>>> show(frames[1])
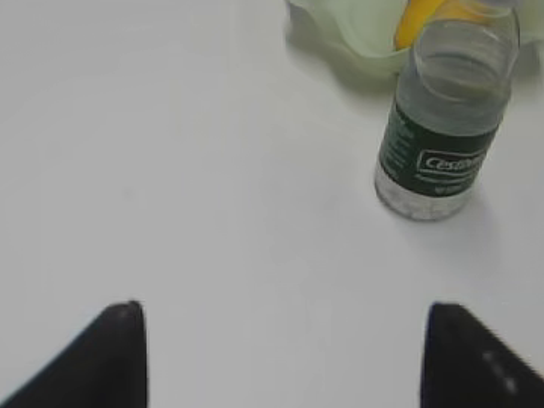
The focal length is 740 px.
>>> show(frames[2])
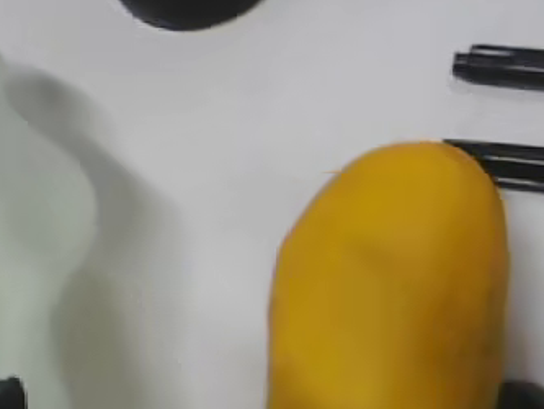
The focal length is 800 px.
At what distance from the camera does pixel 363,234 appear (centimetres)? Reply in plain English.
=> Somewhere near 21.0 cm.
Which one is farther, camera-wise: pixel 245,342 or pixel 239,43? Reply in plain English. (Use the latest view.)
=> My answer is pixel 239,43.
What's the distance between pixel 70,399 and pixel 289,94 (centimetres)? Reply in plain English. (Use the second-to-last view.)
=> I get 44.3 cm.
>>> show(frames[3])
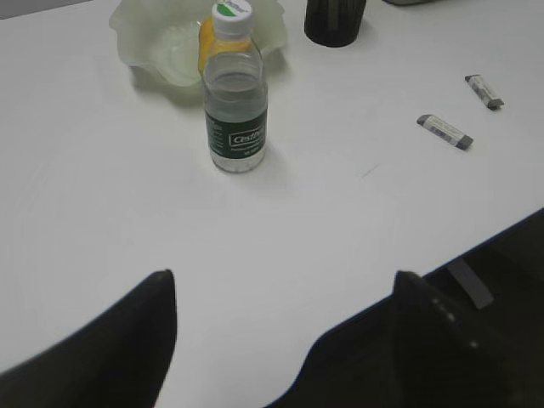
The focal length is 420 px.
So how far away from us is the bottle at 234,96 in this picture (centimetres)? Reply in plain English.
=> The camera is 35.8 cm from the bottle at 234,96.
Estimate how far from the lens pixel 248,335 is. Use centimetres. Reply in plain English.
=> I'd say 34.1 cm.
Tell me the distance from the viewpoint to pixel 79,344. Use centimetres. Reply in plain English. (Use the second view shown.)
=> 28.1 cm, roughly.
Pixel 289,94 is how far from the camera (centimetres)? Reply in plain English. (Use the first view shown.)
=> About 51.8 cm from the camera.
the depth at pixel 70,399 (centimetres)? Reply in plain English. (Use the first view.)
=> Close to 8.9 cm.
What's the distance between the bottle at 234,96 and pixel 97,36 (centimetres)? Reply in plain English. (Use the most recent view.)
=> Close to 31.3 cm.
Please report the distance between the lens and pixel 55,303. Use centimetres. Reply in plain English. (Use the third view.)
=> That's 34.8 cm.
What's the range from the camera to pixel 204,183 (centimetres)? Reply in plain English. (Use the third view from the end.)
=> It's 45.8 cm away.
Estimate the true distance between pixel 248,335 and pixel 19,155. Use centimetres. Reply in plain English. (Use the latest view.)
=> Best guess: 30.3 cm.
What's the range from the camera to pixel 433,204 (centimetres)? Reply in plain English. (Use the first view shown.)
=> 44.2 cm from the camera.
